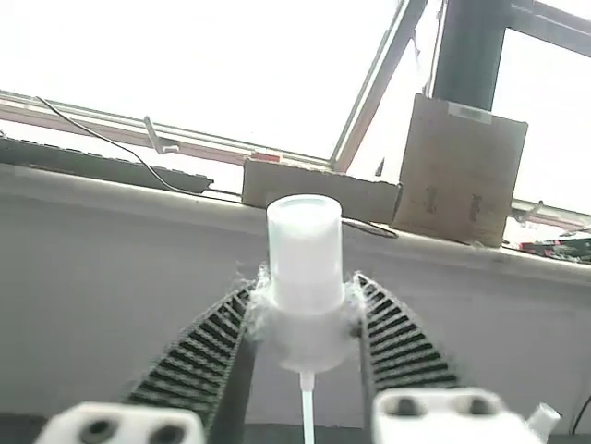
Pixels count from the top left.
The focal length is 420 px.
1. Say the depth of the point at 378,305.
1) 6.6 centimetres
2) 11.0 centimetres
2) 11.0 centimetres
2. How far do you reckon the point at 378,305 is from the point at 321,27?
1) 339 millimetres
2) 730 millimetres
2) 730 millimetres
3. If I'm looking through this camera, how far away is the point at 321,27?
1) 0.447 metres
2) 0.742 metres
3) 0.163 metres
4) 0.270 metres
2) 0.742 metres
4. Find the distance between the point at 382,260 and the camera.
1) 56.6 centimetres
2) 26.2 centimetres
1) 56.6 centimetres
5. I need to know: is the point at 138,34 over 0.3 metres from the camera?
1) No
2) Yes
2) Yes
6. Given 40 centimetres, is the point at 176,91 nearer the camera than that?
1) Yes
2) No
2) No
